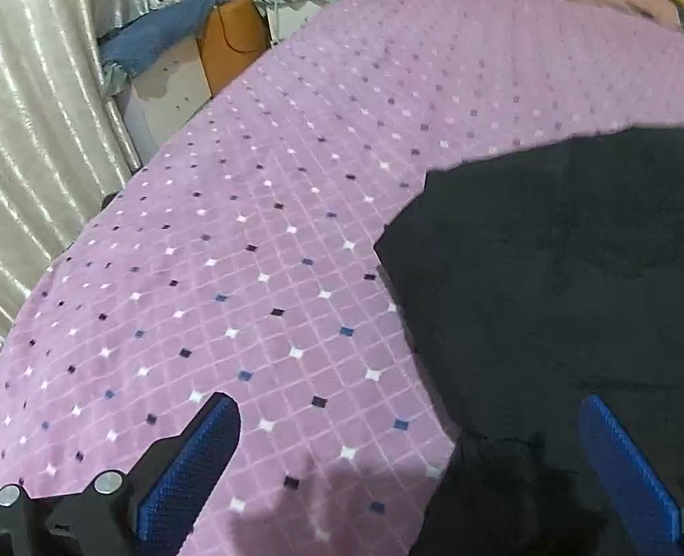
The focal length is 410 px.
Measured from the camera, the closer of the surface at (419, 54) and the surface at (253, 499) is the surface at (253, 499).
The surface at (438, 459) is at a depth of 20.2 cm.
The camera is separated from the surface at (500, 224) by 23.6 cm.
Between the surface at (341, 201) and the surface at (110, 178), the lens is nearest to the surface at (341, 201).
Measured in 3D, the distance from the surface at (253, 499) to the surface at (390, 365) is 11.3 cm.
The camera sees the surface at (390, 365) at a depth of 24.2 cm.
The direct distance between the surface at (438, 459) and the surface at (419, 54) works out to 54.6 cm.
